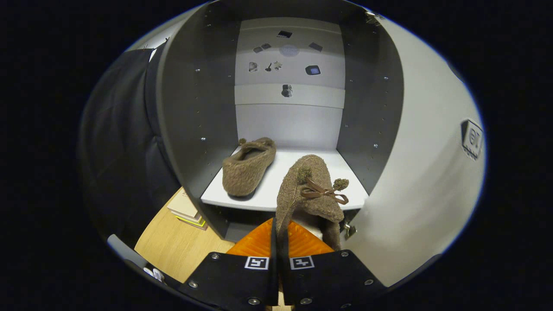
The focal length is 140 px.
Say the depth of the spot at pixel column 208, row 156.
about 29.6 cm
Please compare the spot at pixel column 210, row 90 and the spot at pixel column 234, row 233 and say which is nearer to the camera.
the spot at pixel column 210, row 90
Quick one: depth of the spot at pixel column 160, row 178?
about 73.9 cm
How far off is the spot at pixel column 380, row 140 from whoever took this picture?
about 21.7 cm
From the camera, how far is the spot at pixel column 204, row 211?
about 26.5 cm
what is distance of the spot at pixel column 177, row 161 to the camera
about 19.4 cm
